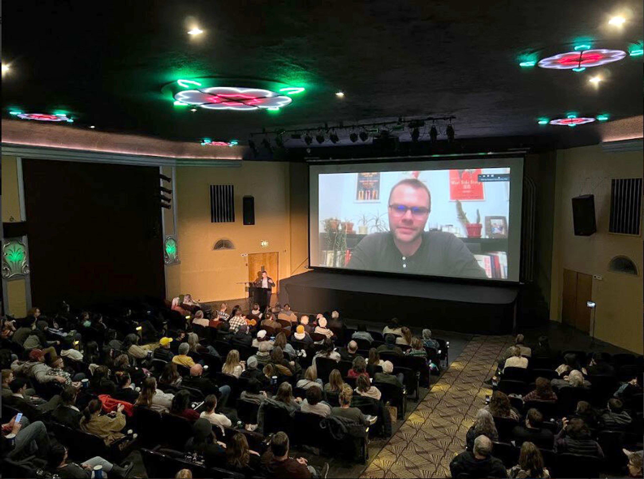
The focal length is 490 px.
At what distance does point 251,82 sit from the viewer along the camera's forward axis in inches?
246

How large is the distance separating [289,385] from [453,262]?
8720 mm

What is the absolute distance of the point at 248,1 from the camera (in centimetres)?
367

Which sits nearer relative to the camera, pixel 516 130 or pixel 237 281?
pixel 516 130

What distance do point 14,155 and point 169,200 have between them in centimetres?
380

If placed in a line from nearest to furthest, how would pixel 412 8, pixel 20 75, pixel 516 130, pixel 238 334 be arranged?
pixel 412 8 → pixel 20 75 → pixel 238 334 → pixel 516 130

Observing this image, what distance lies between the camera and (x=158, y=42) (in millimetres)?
4684

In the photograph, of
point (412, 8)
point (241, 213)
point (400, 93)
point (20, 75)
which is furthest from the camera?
point (241, 213)

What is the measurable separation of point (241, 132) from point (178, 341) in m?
5.42

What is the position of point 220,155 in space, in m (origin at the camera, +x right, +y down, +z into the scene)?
(-3.18, -2.65, 15.34)

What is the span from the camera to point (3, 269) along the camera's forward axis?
10.6 m

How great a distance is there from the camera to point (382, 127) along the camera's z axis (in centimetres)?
1065

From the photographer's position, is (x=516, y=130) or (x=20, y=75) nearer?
(x=20, y=75)

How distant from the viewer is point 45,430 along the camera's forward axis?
4.36 m

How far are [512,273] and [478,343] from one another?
2.67 meters

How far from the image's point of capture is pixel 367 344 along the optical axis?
8.82 metres

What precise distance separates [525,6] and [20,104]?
7387 mm

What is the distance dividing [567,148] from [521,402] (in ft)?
27.2

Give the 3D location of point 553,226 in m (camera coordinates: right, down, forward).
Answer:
(6.00, -0.34, 12.64)

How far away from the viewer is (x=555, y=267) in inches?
499

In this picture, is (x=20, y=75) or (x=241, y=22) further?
(x=20, y=75)

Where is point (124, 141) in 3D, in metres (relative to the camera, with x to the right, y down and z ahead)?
(-5.10, -2.53, 12.59)

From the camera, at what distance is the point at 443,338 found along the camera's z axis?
11.2 meters
